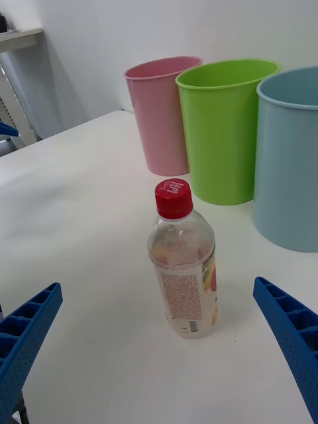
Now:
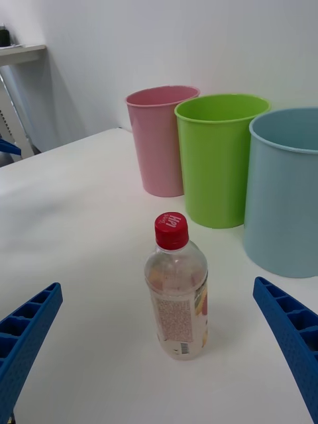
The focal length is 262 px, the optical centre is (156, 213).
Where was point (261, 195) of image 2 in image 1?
[271, 164]
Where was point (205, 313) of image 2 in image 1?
[213, 289]
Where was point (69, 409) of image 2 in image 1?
[77, 389]
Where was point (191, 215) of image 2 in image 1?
[198, 193]
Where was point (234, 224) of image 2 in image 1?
[244, 199]
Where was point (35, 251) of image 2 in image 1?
[39, 235]
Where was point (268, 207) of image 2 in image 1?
[279, 176]
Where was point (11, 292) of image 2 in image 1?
[16, 276]
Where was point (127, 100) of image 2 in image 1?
[126, 74]
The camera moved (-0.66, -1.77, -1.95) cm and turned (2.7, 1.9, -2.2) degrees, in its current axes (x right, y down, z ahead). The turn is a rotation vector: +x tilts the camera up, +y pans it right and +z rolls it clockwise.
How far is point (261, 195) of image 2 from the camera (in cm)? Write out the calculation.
Same point in image 1: (271, 164)
Lens distortion: small
Corrected for the turn = (271, 164) rotated by (-2.7, -1.9, 2.2) degrees = (262, 181)
Shift in y = 181 - 195 = -14 px
Pixels from centre = 181 - 213 = -32 px
Depth = (focal length × move down - pixels from centre × move ahead) / shift = (262 × (-1.77) - (-32) × (-1.95)) / (-14) = (-463.74 - 62.4) / (-14) = -526.14 / (-14) = 37.6 cm
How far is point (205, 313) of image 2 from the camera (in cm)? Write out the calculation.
Same point in image 1: (213, 289)
Lens distortion: small
Corrected for the turn = (213, 289) rotated by (-2.7, -1.9, 2.2) degrees = (202, 304)
Shift in y = 304 - 313 = -9 px, too small to triangulate
Depth ≈ 30.4 cm
